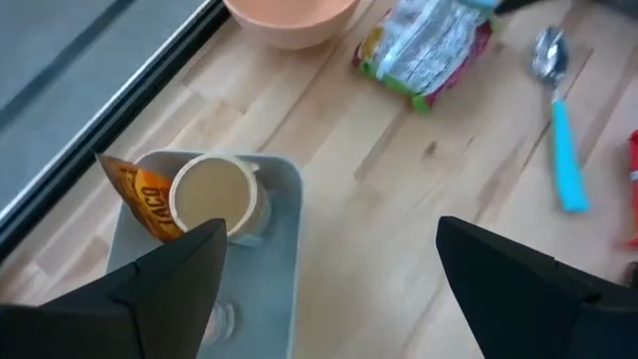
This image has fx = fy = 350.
Scanning the image from left to right, would you reach the orange packet at (141,185) before or after the gripper? before
Sweeping your eyes across from the left edge, would the orange packet at (141,185) be seen before or after the midpoint? before
